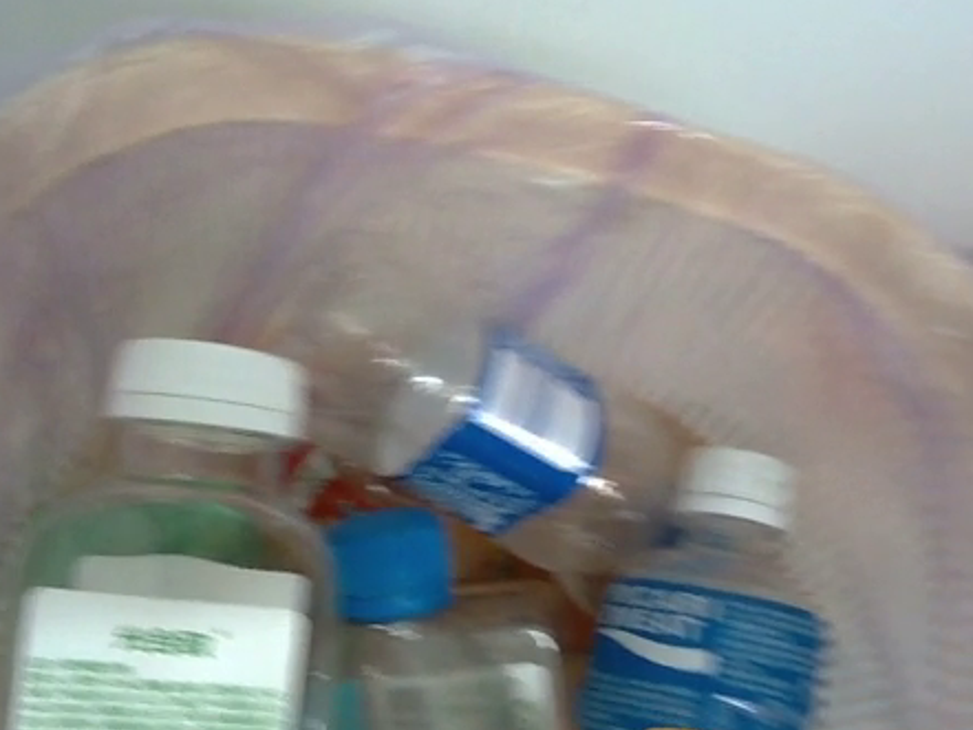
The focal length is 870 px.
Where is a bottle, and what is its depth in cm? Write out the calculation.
Location: (173, 592)
Edges: (18, 576), (331, 615)
Apparent span = sqrt((331 - 18)^2 + (615 - 576)^2) = 315 px
Actual span: about 6.4 cm
Depth = focal length * actual span / apparent span = 870 * 6.4 / 315 = 17.7 cm
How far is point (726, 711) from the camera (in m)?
0.223
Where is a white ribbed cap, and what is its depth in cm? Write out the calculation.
Location: (184, 382)
Edges: (112, 374), (303, 396)
Apparent span = sqrt((303 - 112)^2 + (396 - 374)^2) = 192 px
Actual span: about 4.0 cm
Depth = focal length * actual span / apparent span = 870 * 4.0 / 192 = 18.1 cm
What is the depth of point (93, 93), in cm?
18.0
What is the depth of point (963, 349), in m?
0.211
